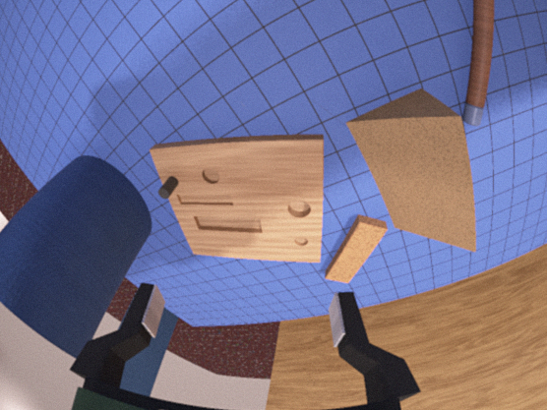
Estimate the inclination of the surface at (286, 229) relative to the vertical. 90°.
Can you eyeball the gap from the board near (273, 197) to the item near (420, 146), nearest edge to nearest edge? 0.6 inches.
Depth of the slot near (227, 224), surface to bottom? 0.2 inches.
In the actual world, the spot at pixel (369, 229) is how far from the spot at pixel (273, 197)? 3.1 inches.
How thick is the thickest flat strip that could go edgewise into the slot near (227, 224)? 0.6 inches.
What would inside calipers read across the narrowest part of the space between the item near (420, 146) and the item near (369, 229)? 0.2 inches.
